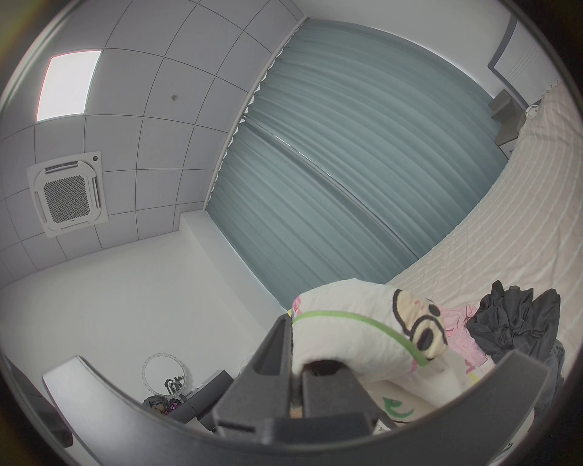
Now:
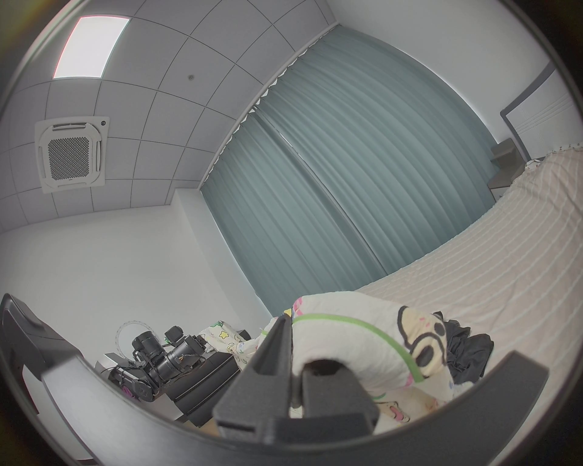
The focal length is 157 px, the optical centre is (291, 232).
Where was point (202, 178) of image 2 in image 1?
[205, 198]
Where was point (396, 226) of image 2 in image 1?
[416, 205]
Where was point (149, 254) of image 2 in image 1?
[165, 282]
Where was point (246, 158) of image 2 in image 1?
[246, 169]
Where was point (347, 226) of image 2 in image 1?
[365, 215]
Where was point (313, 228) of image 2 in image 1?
[329, 225]
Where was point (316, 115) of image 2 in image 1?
[308, 109]
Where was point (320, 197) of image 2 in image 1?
[330, 191]
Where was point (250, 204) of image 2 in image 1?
[258, 214]
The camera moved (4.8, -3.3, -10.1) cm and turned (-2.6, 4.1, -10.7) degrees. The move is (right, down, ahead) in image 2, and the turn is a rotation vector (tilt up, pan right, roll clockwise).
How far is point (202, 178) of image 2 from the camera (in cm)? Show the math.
Match in image 1: (205, 198)
Lens distortion: too large to triangulate
Depth ≈ 240.4 cm
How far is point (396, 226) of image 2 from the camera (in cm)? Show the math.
Match in image 1: (416, 205)
Lens distortion: too large to triangulate
Depth ≈ 124.5 cm
